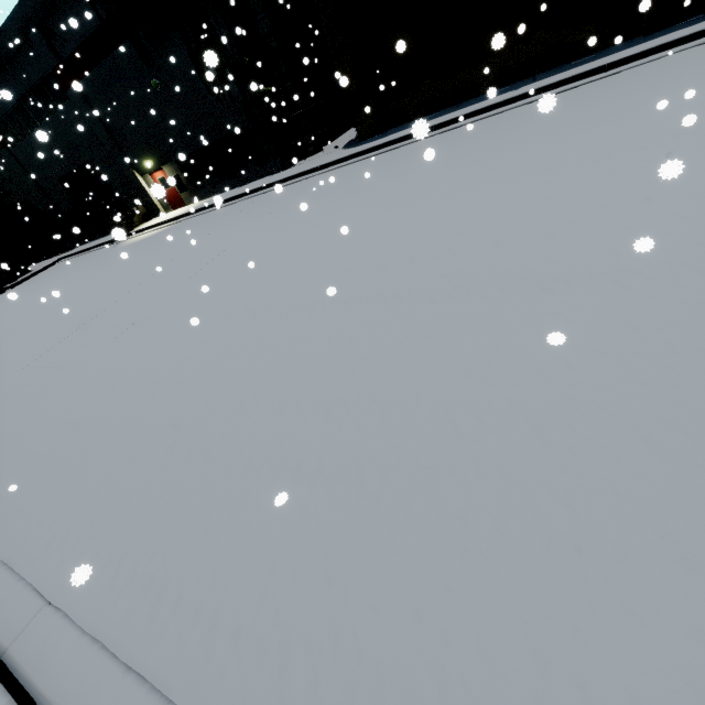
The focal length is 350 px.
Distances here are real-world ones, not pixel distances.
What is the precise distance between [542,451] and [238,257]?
8.98 metres

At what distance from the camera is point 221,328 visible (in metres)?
6.29

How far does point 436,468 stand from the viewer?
2.72m

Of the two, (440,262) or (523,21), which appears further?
(523,21)

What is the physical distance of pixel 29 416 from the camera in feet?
21.2

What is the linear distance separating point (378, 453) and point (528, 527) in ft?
4.01

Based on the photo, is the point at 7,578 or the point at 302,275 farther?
the point at 302,275

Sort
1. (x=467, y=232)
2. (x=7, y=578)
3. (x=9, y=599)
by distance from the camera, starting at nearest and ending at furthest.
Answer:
(x=9, y=599) → (x=7, y=578) → (x=467, y=232)

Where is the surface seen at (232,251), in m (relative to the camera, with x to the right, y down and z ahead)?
(-3.48, -2.93, 10.26)

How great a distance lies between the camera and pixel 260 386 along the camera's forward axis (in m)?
4.47

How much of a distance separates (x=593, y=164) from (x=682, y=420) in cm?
533

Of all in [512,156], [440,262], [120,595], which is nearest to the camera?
[120,595]

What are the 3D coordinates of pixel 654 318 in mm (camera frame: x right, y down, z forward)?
(2605, -289, 3037)

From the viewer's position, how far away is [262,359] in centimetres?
494

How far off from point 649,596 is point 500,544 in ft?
2.32

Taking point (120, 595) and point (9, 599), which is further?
point (9, 599)

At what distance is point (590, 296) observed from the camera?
353 centimetres

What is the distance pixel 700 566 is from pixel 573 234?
3.88m

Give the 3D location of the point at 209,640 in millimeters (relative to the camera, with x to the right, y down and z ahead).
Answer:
(-959, 1936, 2369)

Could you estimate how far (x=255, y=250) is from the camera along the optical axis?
31.1 ft

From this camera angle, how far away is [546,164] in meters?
6.57

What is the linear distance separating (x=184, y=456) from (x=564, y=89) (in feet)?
44.4

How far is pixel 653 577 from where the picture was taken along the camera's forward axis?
1818mm
